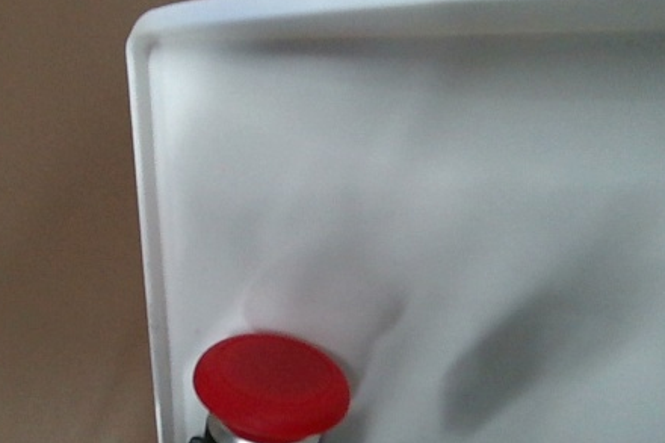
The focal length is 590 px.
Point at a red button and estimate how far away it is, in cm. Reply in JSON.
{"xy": [271, 387], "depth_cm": 15.1}
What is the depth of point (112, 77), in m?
0.292
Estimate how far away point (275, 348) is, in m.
0.164
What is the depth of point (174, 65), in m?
0.156
